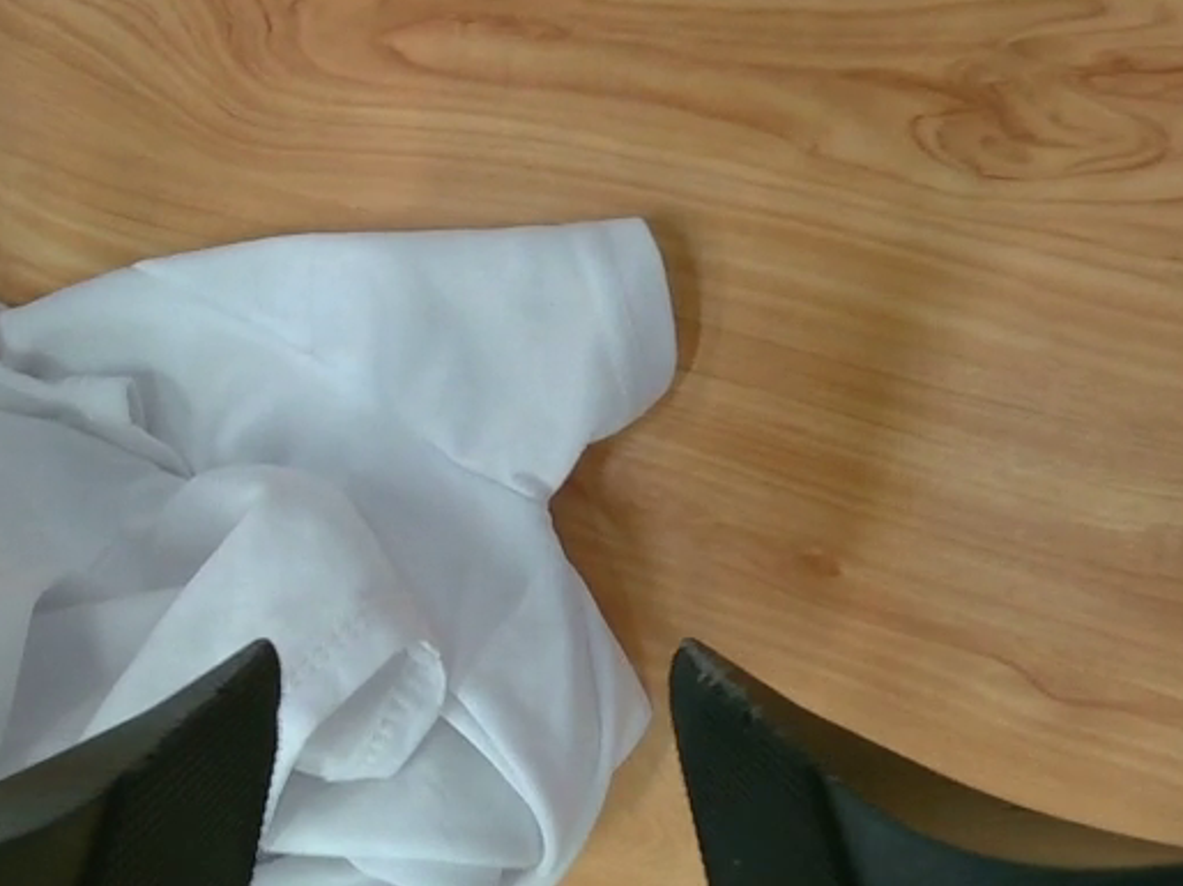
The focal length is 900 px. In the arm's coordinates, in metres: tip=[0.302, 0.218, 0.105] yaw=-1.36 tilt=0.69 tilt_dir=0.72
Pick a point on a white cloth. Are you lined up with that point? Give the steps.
White cloth: at (302, 443)
Going straight down, the gripper lands at: (616, 531)
Gap right in the image ≈ -0.085 m
Gap up in the image ≈ 0.020 m
Image right, in the arm's axes = (cos(yaw), sin(yaw)) = (cos(-1.36), sin(-1.36)) = (0.209, -0.978)
Image up, in the arm's axes = (-sin(yaw), cos(yaw)) = (0.978, 0.209)
Move = gap right * image right + gap up * image up = -0.085 * (0.209, -0.978) + 0.020 * (0.978, 0.209) = (0.002, 0.087) m
New position = tip + move = (0.302, 0.218) + (0.002, 0.087) = (0.304, 0.305) m
Length of the move = sqrt(0.002^2 + 0.087^2) = 0.087 m
Lined up (within 0.02 m)? 0.087 >= 0.02, so no
